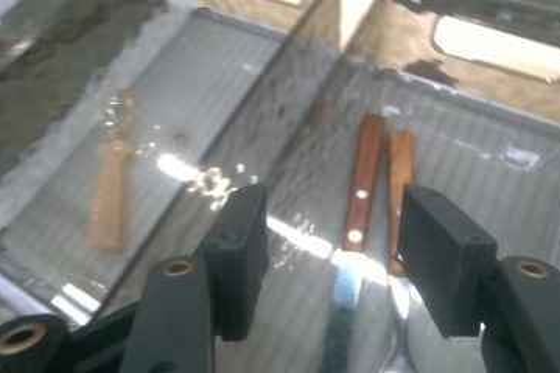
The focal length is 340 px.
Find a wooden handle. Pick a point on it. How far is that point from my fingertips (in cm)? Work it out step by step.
Where the fingertips would meet: at (329, 206), depth ~ 11.2 cm
Wooden handle: at (367, 153), depth ~ 22.3 cm
Ahead = object depth - fingertip depth = 22.3 - 11.2 = 11.1 cm
Right of the fingertips ~ 3.4 cm
Down from the fingertips ~ -2.9 cm
Straight-line distance = sqrt(ahead**2 + right**2 + down**2) = sqrt(11.1**2 + 3.4**2 + (-2.9)**2) = 12.0 cm
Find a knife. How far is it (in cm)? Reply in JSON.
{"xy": [347, 255], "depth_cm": 20.7}
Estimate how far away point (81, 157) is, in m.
0.26
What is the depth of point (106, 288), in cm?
21.5
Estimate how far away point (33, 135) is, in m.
0.23
